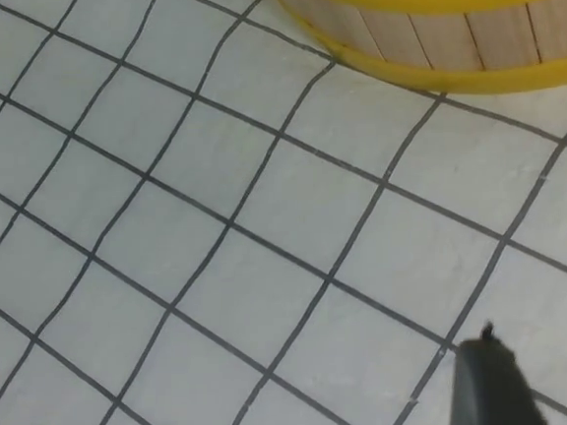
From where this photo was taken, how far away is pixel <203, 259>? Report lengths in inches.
13.4
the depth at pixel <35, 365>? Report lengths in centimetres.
35.3
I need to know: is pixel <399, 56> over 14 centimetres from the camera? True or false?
True
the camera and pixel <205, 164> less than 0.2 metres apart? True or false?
False
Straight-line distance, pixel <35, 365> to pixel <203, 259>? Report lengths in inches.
3.2
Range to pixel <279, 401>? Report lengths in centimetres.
31.0
